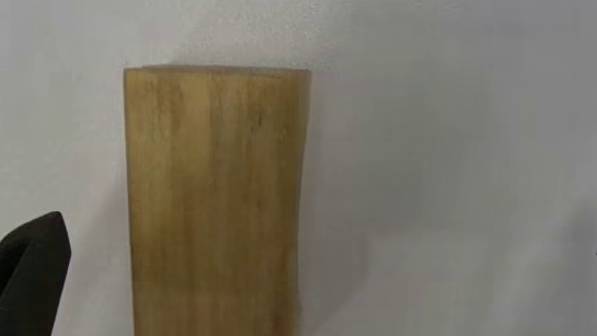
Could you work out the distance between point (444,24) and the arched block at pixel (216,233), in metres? Just about 0.06 m.
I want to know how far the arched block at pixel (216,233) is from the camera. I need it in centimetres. 12 cm.
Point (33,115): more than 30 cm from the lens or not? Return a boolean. False
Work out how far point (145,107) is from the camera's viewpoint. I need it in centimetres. Maybe 12 cm.
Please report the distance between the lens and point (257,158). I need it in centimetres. The camera is 12 cm from point (257,158).
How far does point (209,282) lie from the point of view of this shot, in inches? Maybe 5 in.
